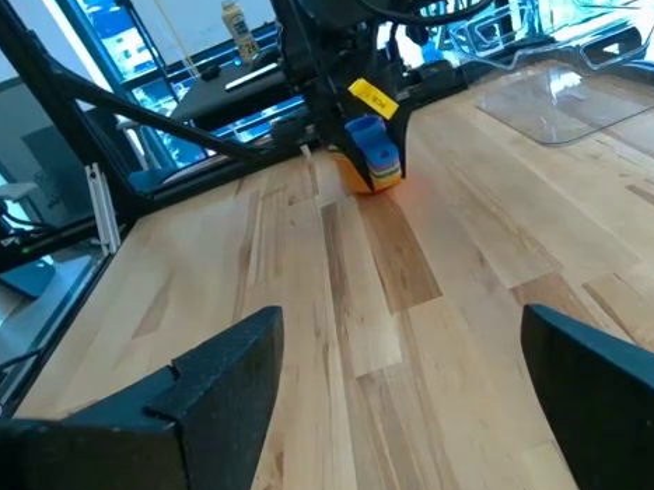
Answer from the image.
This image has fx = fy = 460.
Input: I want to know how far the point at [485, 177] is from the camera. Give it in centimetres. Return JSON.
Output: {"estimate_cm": 46.7}
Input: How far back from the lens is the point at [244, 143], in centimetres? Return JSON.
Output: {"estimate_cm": 75.9}
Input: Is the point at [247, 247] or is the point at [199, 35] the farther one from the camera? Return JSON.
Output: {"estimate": "point at [199, 35]"}
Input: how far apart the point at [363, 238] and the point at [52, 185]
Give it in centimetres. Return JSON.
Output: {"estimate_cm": 209.6}
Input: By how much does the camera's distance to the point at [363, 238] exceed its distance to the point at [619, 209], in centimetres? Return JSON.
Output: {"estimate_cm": 11.6}
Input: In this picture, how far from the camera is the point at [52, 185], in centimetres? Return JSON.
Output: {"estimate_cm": 211.7}
